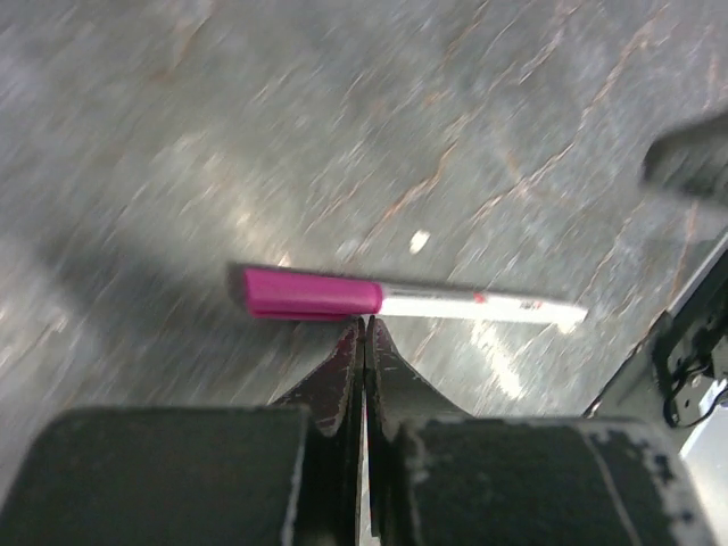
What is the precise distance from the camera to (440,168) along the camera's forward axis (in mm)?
160

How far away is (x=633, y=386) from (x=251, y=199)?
251 mm

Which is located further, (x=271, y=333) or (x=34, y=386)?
(x=271, y=333)

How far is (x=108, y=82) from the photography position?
103 millimetres

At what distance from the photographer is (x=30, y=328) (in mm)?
104

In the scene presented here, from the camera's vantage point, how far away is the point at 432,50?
5.86 inches

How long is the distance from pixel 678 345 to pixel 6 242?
32.1 cm

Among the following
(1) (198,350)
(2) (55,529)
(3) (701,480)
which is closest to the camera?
(2) (55,529)

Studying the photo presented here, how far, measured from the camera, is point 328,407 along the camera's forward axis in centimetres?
8.1

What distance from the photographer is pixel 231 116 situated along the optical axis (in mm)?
119

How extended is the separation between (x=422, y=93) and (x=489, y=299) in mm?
83

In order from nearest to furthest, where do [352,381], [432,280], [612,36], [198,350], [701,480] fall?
[352,381] → [198,350] → [432,280] → [612,36] → [701,480]

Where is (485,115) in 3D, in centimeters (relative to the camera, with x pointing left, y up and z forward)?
(-4.3, 5.9, 16.6)

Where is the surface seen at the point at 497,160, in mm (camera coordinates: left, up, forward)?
(-49, 44, 174)

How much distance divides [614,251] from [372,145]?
0.16 m

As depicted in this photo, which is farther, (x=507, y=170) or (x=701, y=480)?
(x=701, y=480)

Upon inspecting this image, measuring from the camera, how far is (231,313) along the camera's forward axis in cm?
12.9

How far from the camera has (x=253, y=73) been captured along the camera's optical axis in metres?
0.12

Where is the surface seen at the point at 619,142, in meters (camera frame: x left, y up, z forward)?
(-0.121, 0.064, 0.215)

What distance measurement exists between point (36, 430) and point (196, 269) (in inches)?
2.12

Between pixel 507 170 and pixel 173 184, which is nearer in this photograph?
pixel 173 184

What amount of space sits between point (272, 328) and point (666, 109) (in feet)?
0.76

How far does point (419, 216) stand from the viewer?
15.8cm
